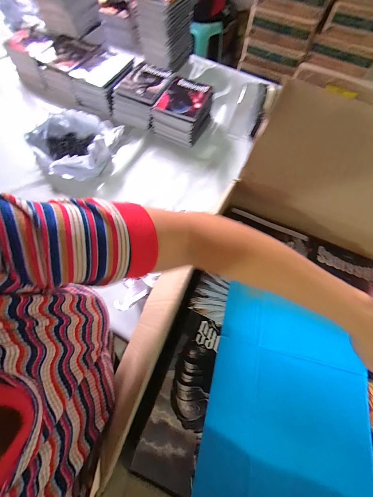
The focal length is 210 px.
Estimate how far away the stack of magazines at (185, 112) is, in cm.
76.3
